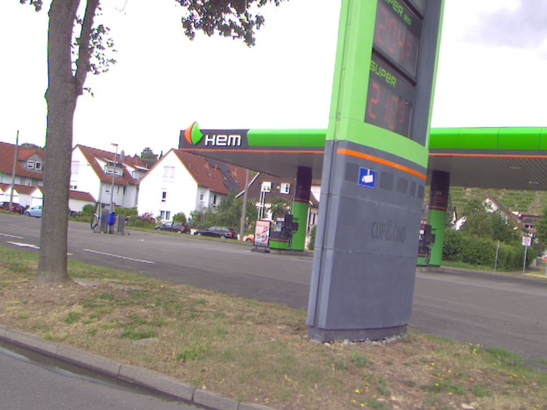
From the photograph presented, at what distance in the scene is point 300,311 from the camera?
9.22m

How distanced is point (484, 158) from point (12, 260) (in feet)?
53.5

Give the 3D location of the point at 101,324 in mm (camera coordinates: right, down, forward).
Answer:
(-2121, 1434, 6978)

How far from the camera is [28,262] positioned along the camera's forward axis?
12.0 meters

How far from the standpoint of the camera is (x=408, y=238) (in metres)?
7.33

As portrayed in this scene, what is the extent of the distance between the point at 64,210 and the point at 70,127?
1254 millimetres

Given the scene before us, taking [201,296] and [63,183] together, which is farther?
[201,296]

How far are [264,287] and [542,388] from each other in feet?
24.9

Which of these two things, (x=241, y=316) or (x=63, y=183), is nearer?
(x=241, y=316)

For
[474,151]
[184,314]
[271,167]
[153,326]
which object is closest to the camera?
[153,326]

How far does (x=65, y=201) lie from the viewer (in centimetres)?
896

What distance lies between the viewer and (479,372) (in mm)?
6132

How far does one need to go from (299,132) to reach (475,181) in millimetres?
9420

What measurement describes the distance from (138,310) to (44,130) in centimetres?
322

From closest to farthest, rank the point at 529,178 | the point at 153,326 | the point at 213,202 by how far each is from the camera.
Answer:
the point at 153,326 → the point at 529,178 → the point at 213,202

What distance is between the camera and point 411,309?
7.65 meters

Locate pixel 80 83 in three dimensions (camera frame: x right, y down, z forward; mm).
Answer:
(-3098, -1869, 9383)

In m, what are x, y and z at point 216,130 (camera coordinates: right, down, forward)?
(-2.76, -3.44, 27.79)

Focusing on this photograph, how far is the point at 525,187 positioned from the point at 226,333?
24841 mm

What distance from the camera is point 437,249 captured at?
25.3m

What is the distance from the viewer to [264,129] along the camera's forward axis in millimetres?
26059

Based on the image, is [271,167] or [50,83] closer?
[50,83]

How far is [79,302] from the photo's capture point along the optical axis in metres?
7.95
